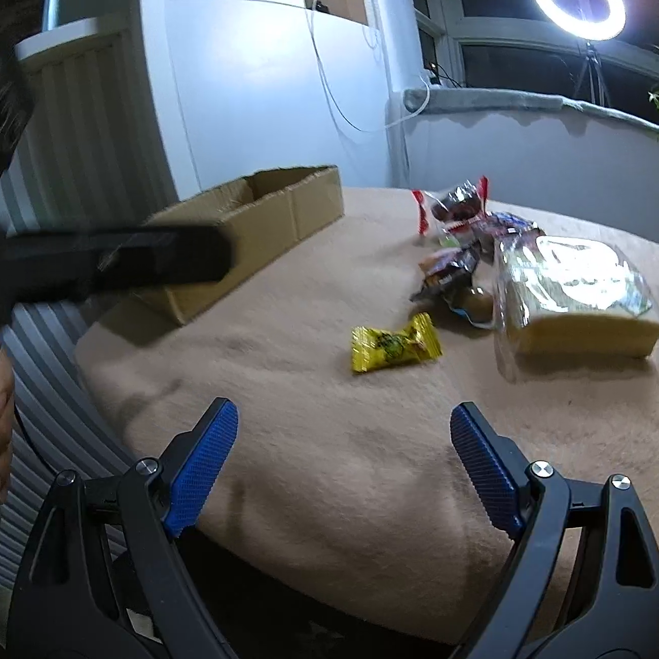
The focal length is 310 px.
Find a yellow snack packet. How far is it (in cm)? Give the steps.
Position in the image: (395, 343)
Opposite edges: (351, 353), (437, 334)
Span in pixels = √((437 - 351)² + (353 - 334)²) = 88 px
Physical span ≈ 4.8 cm
Distance from the camera = focal length · physical span / span in pixels = 310 · 4.8 / 88 = 16.9 cm
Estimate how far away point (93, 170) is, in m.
0.32
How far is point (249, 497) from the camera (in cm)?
11.6
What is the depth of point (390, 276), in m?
0.24
